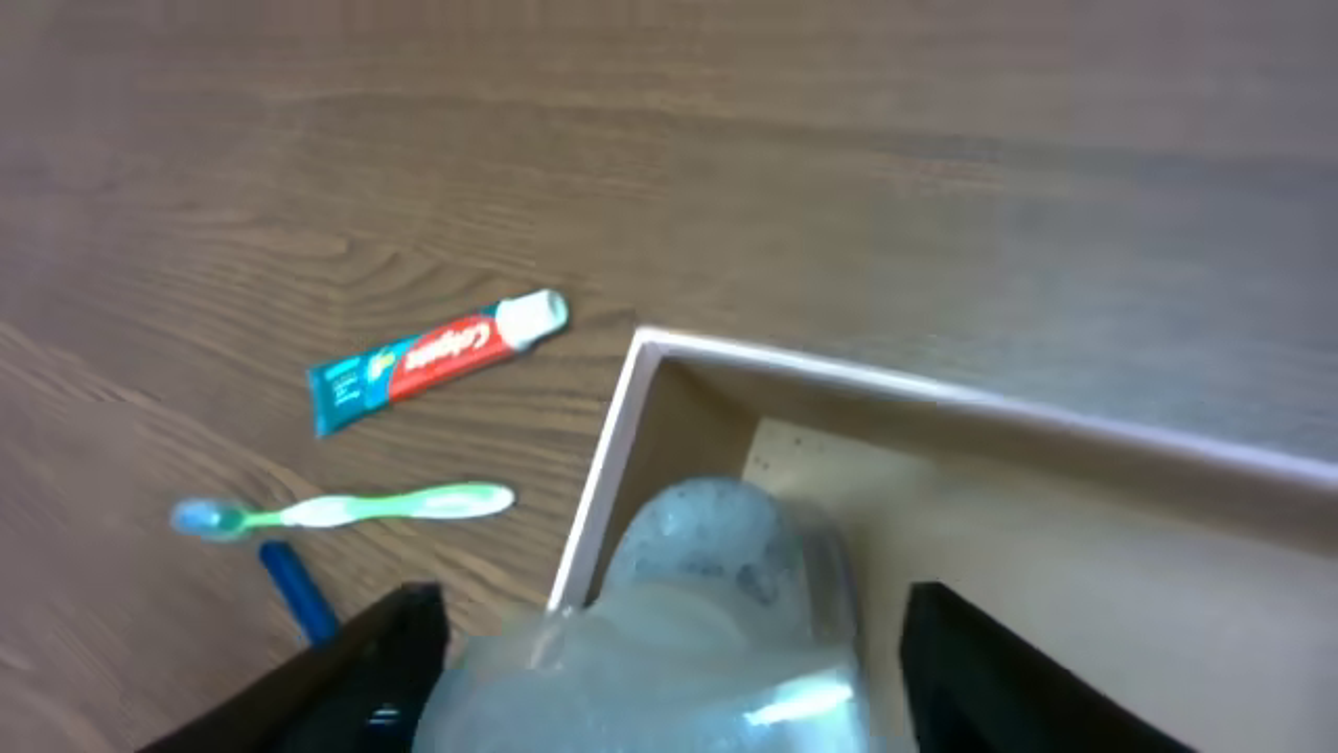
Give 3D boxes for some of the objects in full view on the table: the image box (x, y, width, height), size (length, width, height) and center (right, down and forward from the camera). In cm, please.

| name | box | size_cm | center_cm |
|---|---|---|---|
| green toothbrush | [171, 481, 343, 61] | [17.7, 2.0, 2.4] | [-15.1, 6.1, 30.5] |
| toothpaste tube | [307, 289, 262, 148] | [14.8, 3.0, 2.0] | [-10.9, -0.6, 30.7] |

